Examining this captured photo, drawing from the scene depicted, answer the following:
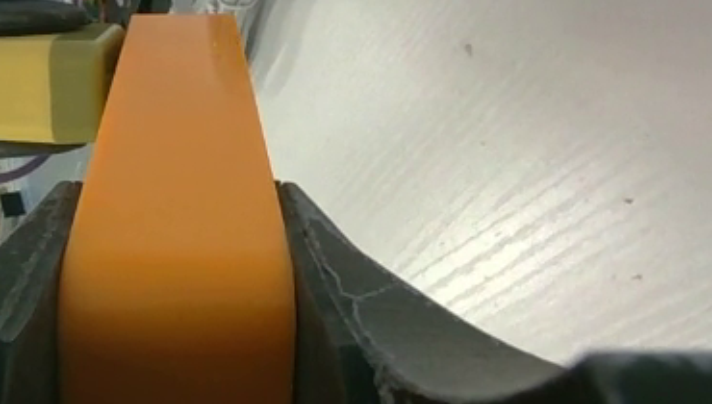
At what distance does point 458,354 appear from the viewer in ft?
0.260

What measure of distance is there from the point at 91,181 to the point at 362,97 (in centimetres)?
21.3

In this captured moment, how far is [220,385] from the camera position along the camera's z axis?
10.5 cm

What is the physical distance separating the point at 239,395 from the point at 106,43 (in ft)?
0.410

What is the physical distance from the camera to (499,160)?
276 millimetres

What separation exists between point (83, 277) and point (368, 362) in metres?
0.045

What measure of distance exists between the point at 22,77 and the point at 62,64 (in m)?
0.011

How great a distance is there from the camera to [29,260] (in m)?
0.099

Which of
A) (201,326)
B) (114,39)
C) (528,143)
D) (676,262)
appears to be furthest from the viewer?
(528,143)

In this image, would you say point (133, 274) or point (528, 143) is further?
point (528, 143)

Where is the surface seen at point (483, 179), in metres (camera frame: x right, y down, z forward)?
(0.039, -0.008, 0.283)

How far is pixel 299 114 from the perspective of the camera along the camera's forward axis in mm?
370

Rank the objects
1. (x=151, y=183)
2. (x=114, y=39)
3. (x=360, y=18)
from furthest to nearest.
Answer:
(x=360, y=18) > (x=114, y=39) > (x=151, y=183)

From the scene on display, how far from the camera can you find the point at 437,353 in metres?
0.079

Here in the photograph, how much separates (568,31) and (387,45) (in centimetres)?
8.2

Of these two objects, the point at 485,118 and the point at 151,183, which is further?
the point at 485,118

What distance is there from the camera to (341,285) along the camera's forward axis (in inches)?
3.87

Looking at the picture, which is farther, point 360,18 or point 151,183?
point 360,18

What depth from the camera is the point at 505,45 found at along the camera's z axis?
26.3 cm

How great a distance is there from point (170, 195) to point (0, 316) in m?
0.043

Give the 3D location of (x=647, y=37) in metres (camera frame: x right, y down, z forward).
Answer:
(0.072, -0.042, 0.224)

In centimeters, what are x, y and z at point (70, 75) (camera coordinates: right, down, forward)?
(-7.0, -3.1, 19.5)

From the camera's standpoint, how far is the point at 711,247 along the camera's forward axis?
0.224m
